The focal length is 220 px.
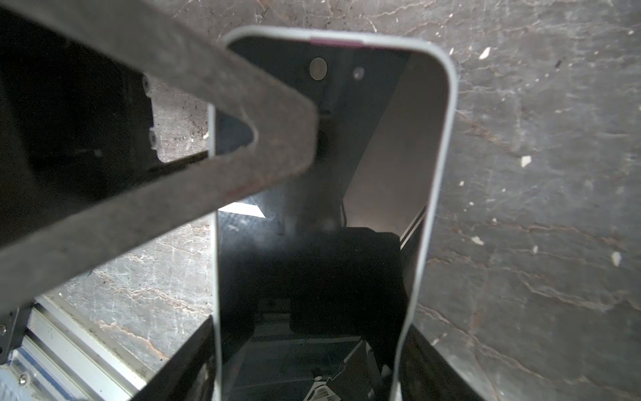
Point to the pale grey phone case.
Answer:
(438, 180)

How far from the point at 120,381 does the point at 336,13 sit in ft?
1.09

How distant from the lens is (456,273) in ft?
0.43

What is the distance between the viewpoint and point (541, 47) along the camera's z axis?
123mm

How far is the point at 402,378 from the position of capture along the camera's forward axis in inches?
3.36

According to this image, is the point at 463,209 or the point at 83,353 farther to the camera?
the point at 83,353

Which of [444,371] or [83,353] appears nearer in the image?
[444,371]

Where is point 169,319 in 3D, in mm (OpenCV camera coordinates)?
(-114, 91, 185)

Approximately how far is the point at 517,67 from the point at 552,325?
132 millimetres

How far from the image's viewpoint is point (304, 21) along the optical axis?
0.530ft

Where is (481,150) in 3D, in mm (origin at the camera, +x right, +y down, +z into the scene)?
(101, -27, 129)

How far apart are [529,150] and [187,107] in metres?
0.24

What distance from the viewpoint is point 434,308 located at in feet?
0.43

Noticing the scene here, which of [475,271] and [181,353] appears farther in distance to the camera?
[475,271]

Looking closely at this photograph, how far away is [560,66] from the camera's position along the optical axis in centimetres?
12.0

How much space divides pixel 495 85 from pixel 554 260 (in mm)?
94

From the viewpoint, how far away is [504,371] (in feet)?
0.40

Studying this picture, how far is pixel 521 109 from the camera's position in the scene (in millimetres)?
124
